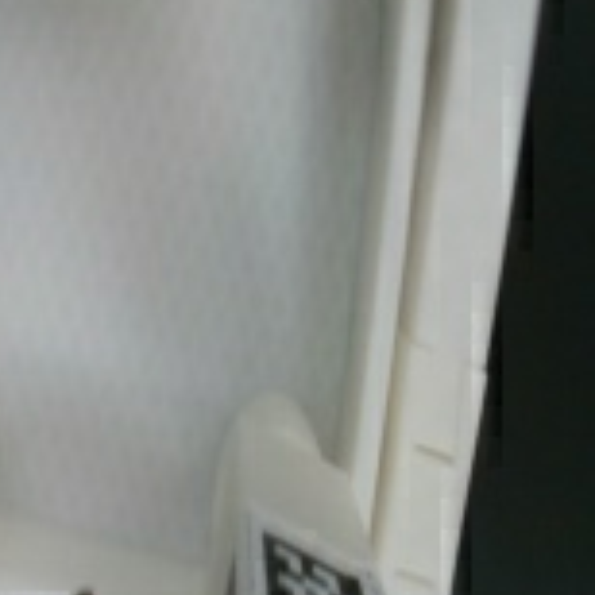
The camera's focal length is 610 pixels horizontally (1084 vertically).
From the viewpoint of this photo, the spot at (222, 276) is 18.1 centimetres away.
The spot at (98, 21) has a depth from the camera of 17.3 centimetres.
The range from the camera to the spot at (291, 102) is 17.9 centimetres.
The spot at (473, 430) is at a depth of 16.4 centimetres.
The camera's distance to the spot at (175, 17) comes out to 17.5 centimetres.
In this image, the depth of the spot at (554, 233) is roughly 19.1 centimetres.
